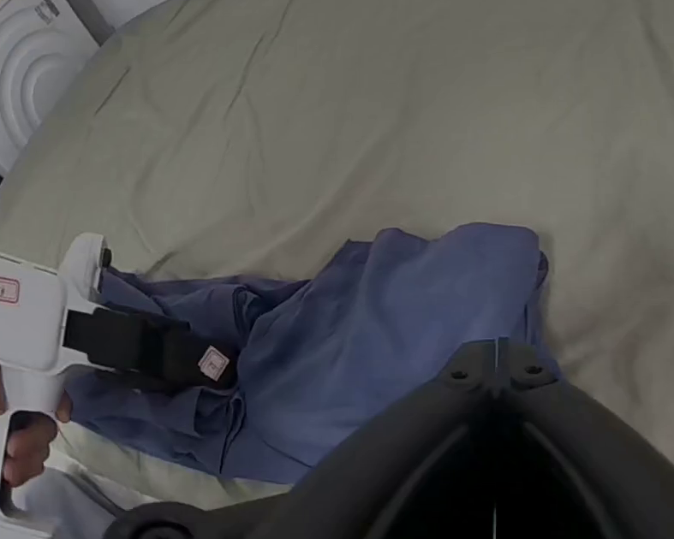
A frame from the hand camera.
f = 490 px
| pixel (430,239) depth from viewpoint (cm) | 35 |
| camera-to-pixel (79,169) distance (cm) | 78 |
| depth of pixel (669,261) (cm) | 24 |
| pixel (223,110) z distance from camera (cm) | 61 |
